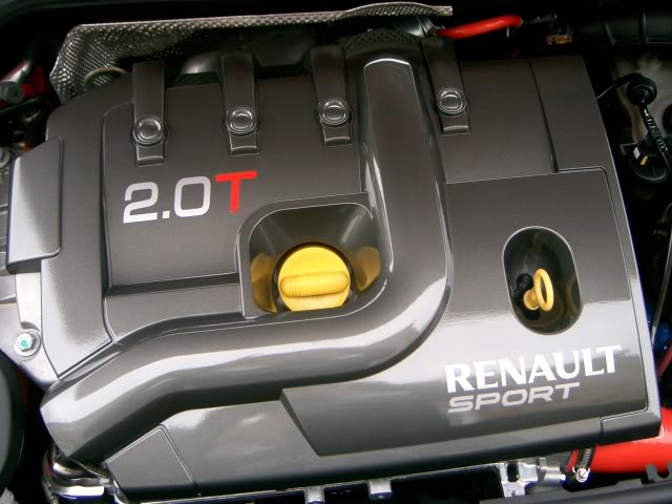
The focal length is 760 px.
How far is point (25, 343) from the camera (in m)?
0.63
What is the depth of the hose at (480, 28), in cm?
75.0
